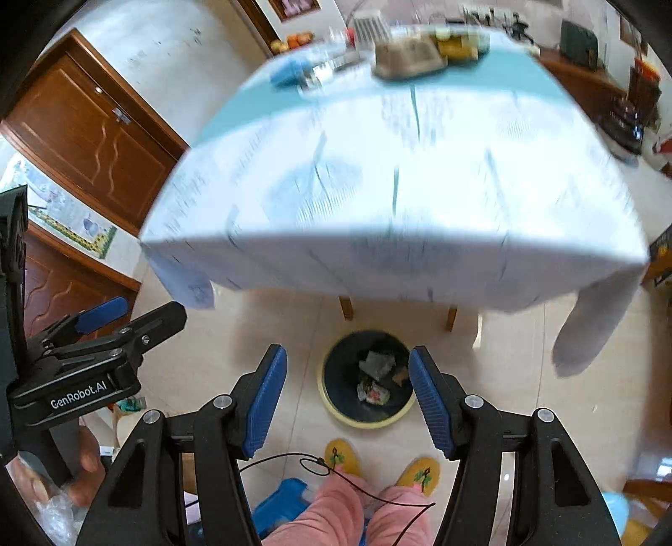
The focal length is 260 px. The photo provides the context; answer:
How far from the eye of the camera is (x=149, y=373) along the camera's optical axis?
48.64 inches

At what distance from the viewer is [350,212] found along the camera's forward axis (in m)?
0.218

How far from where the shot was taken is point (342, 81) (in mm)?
319

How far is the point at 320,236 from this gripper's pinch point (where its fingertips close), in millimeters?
133

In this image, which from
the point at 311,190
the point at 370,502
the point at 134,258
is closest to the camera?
the point at 311,190

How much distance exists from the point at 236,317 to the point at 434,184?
112.9 centimetres

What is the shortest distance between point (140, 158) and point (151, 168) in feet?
0.570

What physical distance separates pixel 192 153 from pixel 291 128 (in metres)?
0.247

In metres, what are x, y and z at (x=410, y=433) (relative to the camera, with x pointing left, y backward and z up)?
(-0.220, -0.741, -0.493)

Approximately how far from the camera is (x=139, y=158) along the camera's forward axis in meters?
1.556

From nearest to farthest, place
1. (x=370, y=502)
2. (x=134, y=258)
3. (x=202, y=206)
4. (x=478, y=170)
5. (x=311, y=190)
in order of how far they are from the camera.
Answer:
(x=478, y=170), (x=311, y=190), (x=202, y=206), (x=370, y=502), (x=134, y=258)

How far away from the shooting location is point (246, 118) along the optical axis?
0.368 metres

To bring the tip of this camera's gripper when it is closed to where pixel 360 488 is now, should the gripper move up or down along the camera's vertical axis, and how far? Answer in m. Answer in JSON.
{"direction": "down", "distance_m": 0.606}

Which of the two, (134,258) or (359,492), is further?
(134,258)

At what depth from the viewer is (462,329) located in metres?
0.803

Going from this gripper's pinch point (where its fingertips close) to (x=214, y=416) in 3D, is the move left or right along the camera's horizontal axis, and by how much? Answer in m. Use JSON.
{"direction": "left", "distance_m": 0.043}

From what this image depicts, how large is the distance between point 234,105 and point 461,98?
0.459 meters

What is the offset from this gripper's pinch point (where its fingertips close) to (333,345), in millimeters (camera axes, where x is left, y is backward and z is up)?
(30, -557, -126)

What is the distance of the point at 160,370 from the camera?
121.1cm

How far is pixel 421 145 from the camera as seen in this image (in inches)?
8.72

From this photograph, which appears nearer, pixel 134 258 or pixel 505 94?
pixel 505 94

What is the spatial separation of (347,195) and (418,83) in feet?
0.735

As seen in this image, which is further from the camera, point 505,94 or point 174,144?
point 174,144

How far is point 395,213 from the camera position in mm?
204

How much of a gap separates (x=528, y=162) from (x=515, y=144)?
0.088ft

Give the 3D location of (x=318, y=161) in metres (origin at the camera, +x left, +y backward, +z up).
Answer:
(0.028, -0.255, 0.133)

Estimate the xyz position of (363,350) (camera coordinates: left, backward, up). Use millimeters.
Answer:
(-58, -778, -200)
